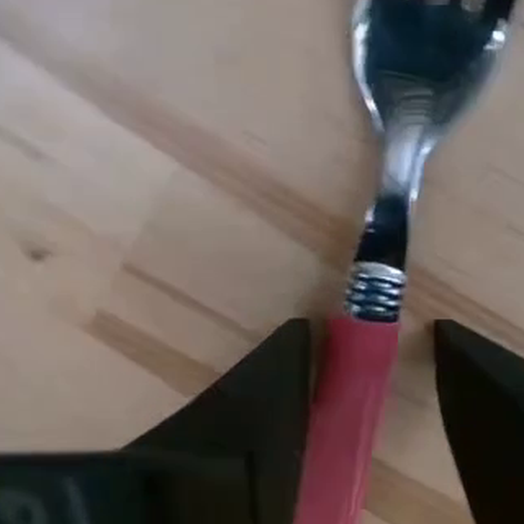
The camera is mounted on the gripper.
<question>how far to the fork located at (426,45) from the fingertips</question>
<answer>5.7 centimeters</answer>
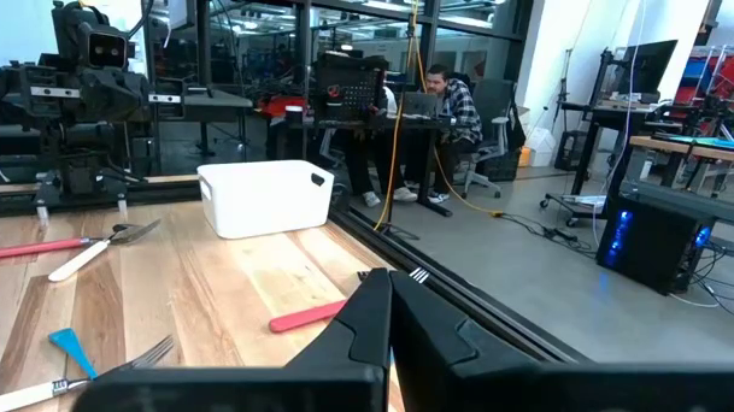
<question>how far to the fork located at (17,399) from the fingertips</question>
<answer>32.2 centimeters</answer>
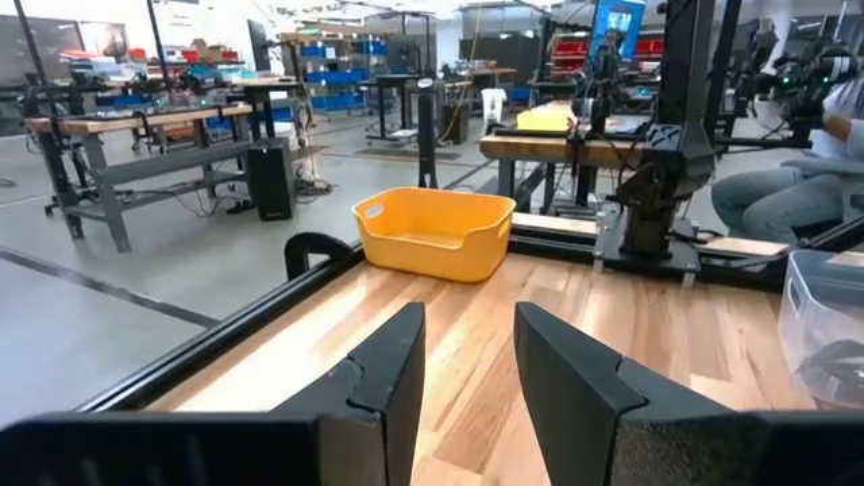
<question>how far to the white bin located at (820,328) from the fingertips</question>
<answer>37.2 centimeters</answer>
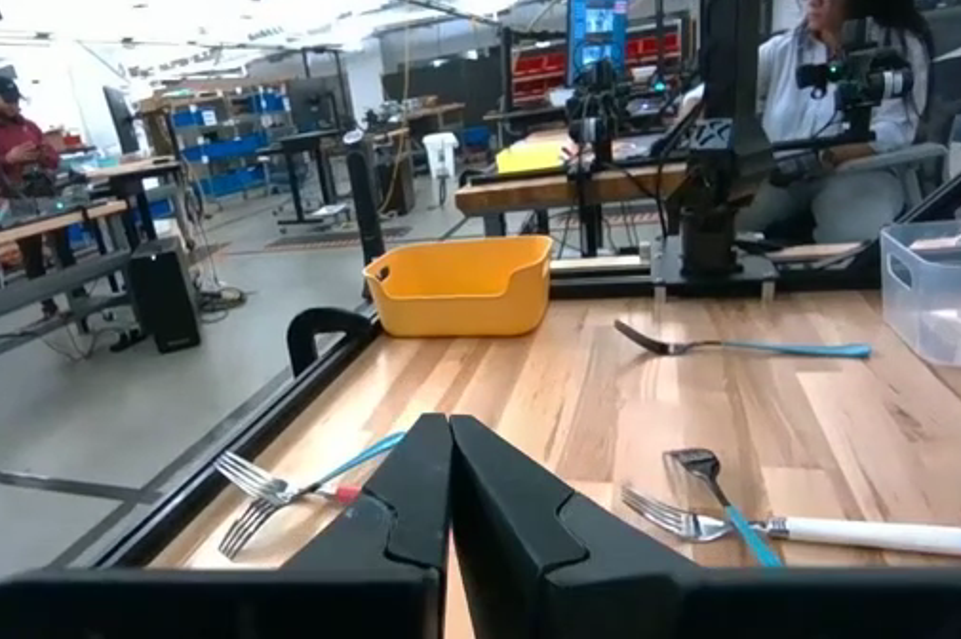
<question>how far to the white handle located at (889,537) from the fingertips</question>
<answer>32.5 centimeters</answer>
